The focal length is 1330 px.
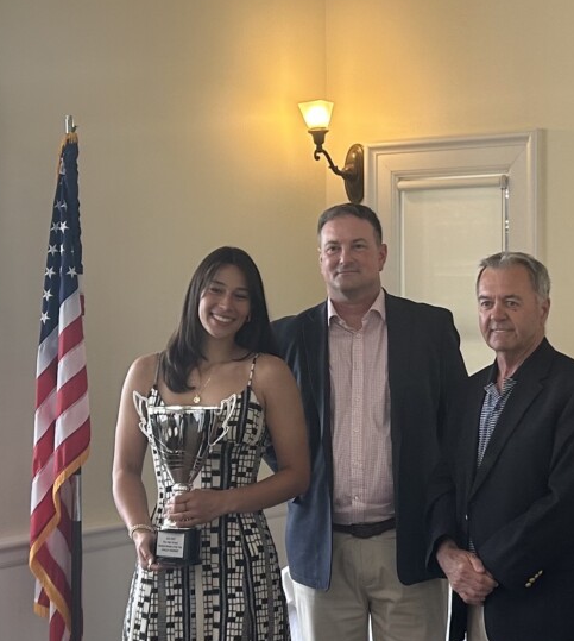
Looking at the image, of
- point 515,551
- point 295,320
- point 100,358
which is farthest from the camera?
point 100,358

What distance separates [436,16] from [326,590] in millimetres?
2932

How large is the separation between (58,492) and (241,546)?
1.46 metres

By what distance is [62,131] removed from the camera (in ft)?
16.6

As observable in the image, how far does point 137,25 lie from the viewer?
5320mm

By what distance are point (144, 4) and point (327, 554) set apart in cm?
266

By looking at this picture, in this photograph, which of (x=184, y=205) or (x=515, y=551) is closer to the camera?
(x=515, y=551)

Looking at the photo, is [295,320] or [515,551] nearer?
[515,551]

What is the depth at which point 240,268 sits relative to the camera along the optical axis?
349 centimetres

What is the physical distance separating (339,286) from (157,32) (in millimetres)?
2154

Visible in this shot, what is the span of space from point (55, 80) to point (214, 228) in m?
0.95

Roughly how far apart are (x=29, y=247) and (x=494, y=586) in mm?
2422

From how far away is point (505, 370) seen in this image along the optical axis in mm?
3417

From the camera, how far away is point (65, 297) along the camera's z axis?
15.5 ft

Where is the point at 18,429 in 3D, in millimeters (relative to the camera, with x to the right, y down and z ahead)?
(-986, 403, 4924)

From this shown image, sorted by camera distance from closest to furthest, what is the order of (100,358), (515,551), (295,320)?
(515,551) < (295,320) < (100,358)

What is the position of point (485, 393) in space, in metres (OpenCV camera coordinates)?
(0.52, 0.19, 3.45)

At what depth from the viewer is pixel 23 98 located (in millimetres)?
4946

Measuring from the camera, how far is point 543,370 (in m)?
3.30

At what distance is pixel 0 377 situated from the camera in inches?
192

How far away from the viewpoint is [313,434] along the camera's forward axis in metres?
3.71

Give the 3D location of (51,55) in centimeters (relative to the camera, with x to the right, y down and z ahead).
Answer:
(-87, -98, 503)

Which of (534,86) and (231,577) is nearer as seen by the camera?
(231,577)
